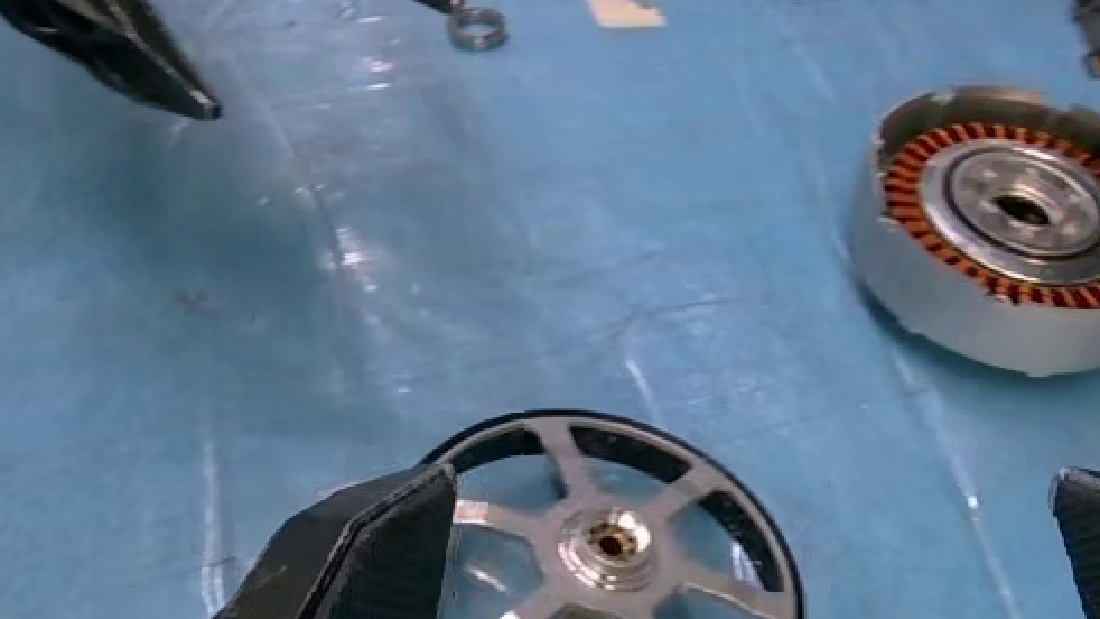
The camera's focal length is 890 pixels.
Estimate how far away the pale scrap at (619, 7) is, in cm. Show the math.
True span ≈ 2.6 cm
Endpoints: (588, 7), (655, 7)
Span in pixels = 655 - 588 = 67 px
Depth = focal length · true span / span in pixels = 890 · 2.6 / 67 = 34.5 cm
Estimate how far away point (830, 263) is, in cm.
26.5
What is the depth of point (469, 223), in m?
0.26
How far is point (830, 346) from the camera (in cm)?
24.6
